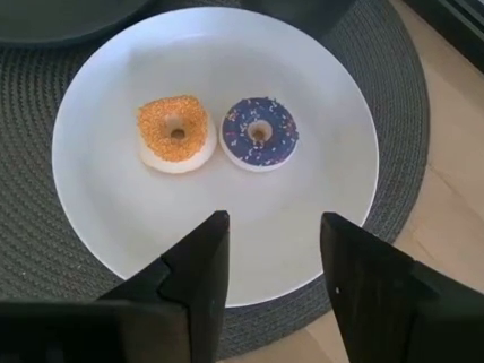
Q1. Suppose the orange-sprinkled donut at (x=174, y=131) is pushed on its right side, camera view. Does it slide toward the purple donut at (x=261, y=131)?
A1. no

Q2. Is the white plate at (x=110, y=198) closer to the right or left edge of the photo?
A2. left

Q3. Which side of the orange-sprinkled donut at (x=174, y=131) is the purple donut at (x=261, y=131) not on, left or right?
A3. left

